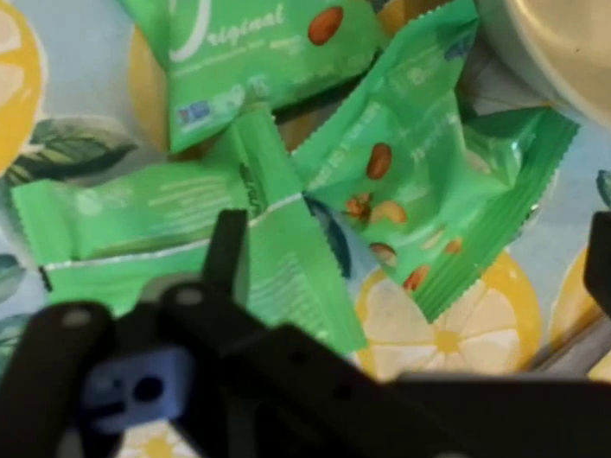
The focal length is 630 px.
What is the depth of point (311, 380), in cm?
8.7
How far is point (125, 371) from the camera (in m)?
0.110
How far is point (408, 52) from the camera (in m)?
0.206
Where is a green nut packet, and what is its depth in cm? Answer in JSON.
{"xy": [433, 181], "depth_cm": 20.8}
